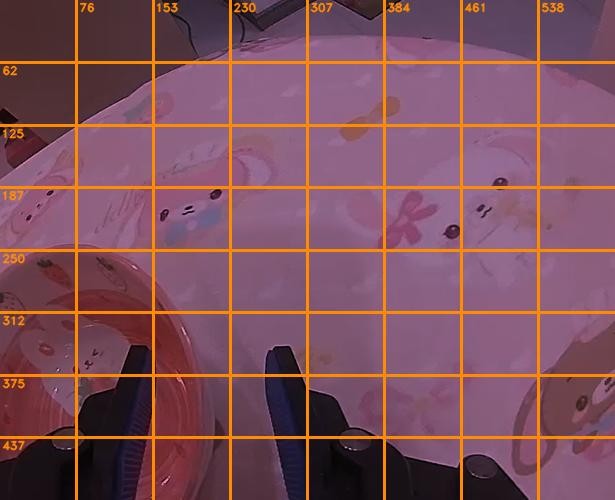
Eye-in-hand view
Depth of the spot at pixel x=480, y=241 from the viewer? 6.6 in
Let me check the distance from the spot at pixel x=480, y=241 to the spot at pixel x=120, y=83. 44.3 in
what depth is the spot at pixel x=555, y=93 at 7.3 in
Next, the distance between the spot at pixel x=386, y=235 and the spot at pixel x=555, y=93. 4.9 in
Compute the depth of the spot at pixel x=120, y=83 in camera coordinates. 40.4 in
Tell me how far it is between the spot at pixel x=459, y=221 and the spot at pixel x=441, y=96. 2.7 in
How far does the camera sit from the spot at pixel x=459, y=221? 6.8 in
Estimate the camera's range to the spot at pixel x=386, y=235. 7.0 in
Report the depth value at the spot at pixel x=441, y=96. 7.8 in
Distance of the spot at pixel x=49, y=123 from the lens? 38.8 in
